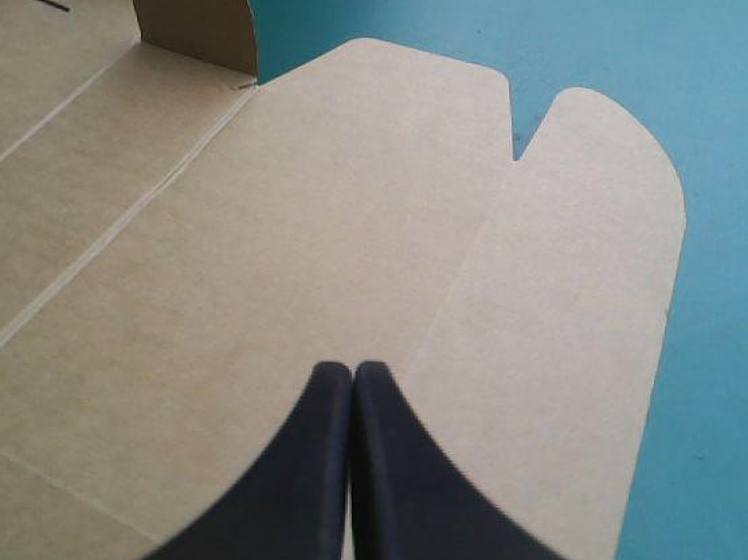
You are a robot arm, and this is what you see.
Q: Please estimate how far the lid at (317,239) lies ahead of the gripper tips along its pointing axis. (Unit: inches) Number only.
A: 9.6
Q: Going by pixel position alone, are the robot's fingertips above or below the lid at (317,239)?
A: below
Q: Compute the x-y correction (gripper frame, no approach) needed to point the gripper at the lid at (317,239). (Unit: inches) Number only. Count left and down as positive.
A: (+0.7, +2.4)
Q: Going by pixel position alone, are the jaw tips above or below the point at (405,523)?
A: above
